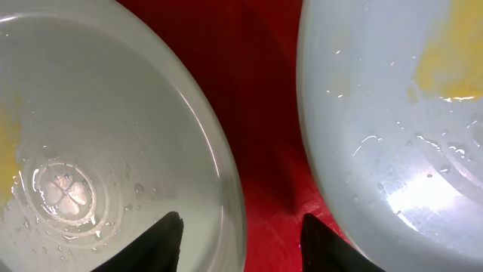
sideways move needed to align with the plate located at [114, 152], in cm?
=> Relative to the jaws, the side-to-side position of the plate located at [114, 152] is 6 centimeters to the left.
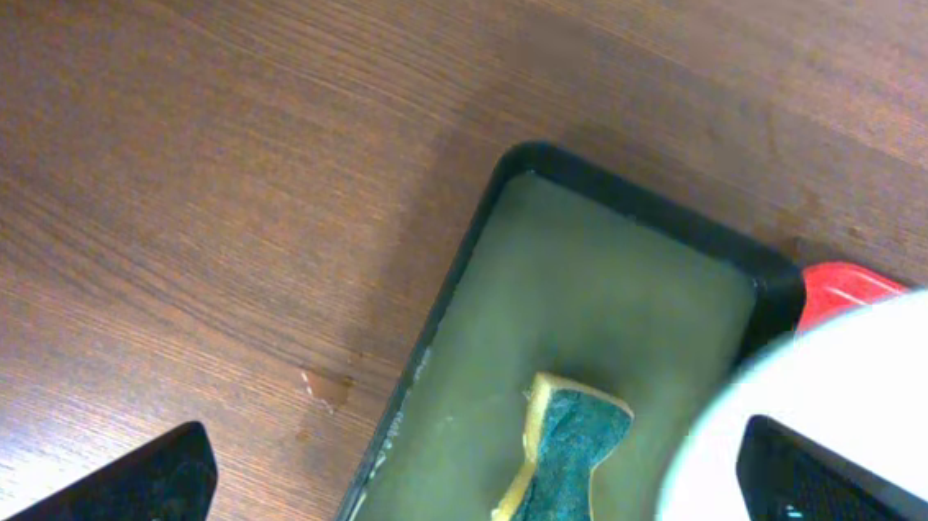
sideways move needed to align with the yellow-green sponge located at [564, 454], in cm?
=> Relative to the jaws, the side-to-side position of the yellow-green sponge located at [564, 454] is 5 centimeters to the right.
